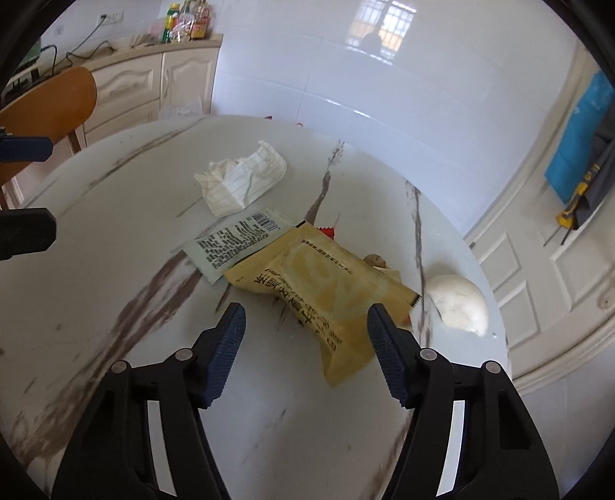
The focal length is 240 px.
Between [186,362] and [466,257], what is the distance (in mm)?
305

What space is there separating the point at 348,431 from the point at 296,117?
1.27 m

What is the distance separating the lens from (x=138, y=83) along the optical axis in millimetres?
608

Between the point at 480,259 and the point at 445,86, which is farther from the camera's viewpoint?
the point at 480,259

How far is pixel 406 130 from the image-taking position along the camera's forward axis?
0.99 meters

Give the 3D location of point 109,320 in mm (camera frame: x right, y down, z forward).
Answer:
(-117, 44, 101)

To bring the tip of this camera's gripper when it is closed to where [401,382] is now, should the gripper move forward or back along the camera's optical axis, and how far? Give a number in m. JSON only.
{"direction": "back", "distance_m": 0.061}

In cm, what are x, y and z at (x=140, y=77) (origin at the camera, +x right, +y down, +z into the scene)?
(-67.0, -69.2, 59.5)

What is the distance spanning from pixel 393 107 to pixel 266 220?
1.08 m

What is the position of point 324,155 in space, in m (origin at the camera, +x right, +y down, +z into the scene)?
(0.026, -0.123, 0.300)

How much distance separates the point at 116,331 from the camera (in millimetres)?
100

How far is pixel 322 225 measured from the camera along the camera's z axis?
0.21 meters

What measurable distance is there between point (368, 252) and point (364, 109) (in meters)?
1.05

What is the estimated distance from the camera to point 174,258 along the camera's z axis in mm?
141

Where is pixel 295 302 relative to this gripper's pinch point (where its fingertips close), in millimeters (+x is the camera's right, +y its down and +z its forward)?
(-6, -8, -7)

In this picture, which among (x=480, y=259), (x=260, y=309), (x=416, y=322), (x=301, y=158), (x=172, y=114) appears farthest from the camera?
(x=480, y=259)

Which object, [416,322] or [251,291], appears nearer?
[251,291]

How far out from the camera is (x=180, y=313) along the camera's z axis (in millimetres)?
119

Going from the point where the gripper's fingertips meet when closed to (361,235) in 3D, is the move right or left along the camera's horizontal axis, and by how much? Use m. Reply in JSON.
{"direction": "right", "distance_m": 0.051}

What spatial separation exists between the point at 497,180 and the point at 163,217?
4.789ft

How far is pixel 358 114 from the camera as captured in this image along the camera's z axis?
101.1 cm

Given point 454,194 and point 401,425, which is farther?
point 454,194

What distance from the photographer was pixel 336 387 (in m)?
0.12

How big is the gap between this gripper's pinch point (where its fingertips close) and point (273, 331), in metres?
0.02

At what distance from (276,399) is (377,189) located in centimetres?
25.2

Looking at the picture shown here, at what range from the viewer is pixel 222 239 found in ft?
0.52

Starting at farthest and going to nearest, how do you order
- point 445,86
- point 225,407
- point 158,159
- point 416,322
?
point 445,86 → point 158,159 → point 416,322 → point 225,407
